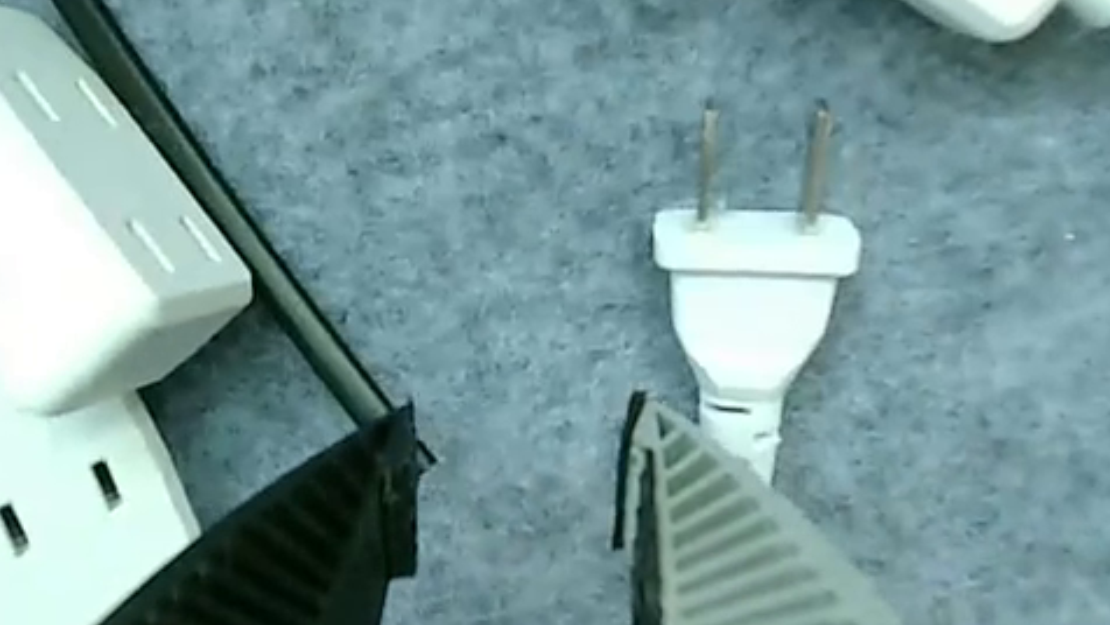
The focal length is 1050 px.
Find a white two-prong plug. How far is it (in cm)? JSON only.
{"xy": [759, 274], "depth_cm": 13.0}
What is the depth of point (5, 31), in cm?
12.3
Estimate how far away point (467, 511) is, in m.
0.153
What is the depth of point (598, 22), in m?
0.129
